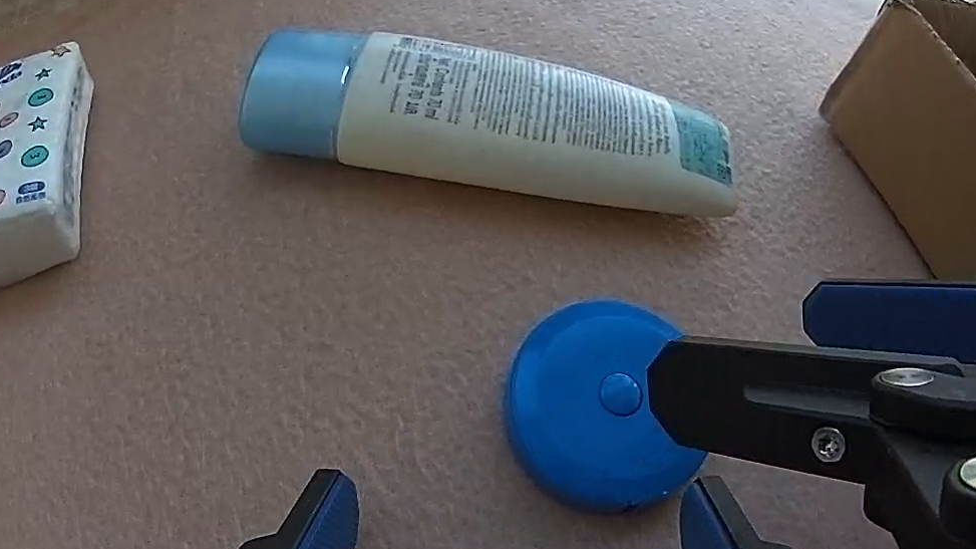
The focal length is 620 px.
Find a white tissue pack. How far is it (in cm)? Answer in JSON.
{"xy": [1, 187], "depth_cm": 11.6}
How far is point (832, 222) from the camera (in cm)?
19.6
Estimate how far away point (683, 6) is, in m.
0.24
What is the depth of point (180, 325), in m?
0.14
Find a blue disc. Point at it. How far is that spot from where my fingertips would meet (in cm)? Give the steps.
Where the fingertips would meet: pixel (518, 476), depth ≈ 13.1 cm
Blue disc: pixel (580, 428), depth ≈ 13.1 cm
Ahead = object depth - fingertip depth = 13.1 - 13.1 = 0.0 cm
Right of the fingertips ≈ 1.3 cm
Down from the fingertips ≈ -1.1 cm
Total distance = sqrt(ahead^2 + right^2 + down^2) = sqrt(0.0^2 + 1.3^2 + (-1.1)^2) = 1.7 cm
